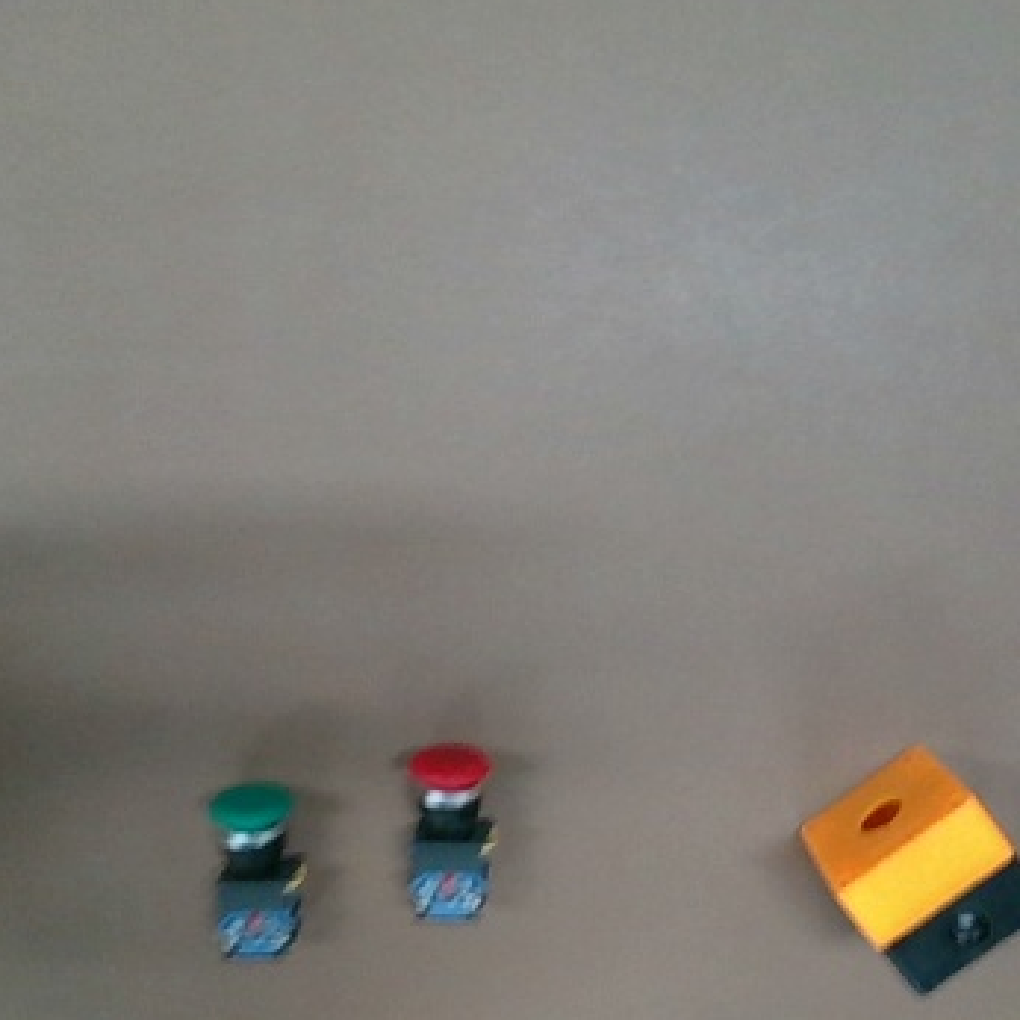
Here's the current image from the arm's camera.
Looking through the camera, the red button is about 525 millimeters away.
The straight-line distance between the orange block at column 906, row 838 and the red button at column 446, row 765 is 206 millimeters.
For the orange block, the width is 71 millimeters.
